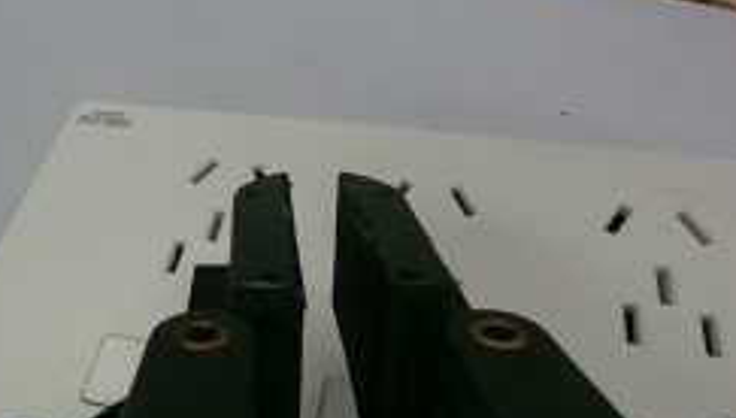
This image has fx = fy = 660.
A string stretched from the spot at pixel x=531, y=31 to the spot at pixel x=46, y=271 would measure 0.16 m.
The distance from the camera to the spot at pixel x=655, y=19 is 0.22 m.
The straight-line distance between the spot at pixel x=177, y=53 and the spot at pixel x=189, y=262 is 0.10 m.
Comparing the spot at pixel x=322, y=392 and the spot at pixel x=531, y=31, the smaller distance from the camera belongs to the spot at pixel x=322, y=392.
